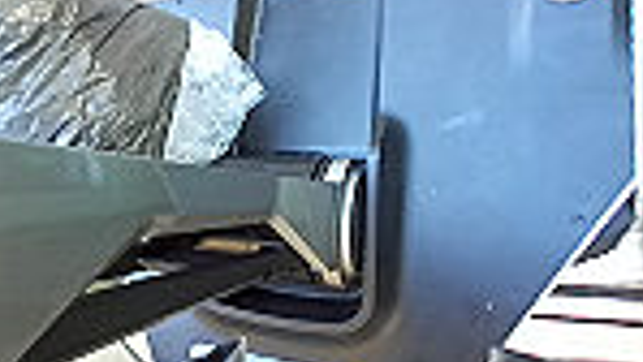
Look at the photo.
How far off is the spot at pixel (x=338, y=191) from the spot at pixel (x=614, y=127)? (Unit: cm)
25.7

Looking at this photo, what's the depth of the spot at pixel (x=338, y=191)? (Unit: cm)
33.1

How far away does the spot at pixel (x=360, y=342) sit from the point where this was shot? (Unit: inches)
15.7

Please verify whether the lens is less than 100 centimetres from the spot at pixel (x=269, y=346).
Yes.

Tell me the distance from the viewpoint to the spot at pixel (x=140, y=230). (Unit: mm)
158

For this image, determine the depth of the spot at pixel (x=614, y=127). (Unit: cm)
35.4

